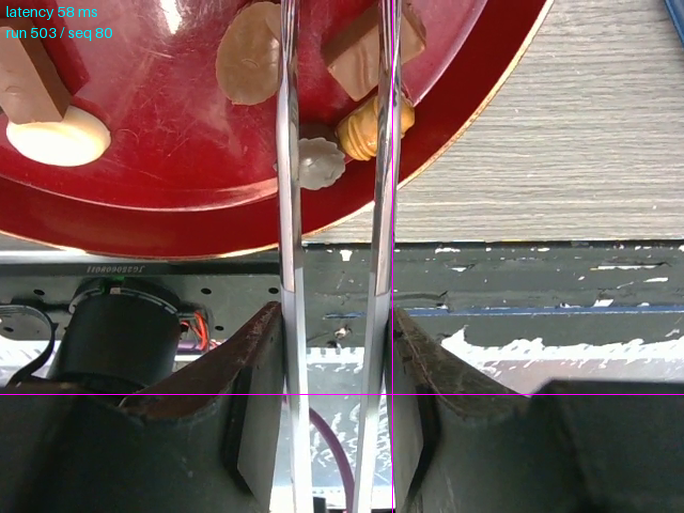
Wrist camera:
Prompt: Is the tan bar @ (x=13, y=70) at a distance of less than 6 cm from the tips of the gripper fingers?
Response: no

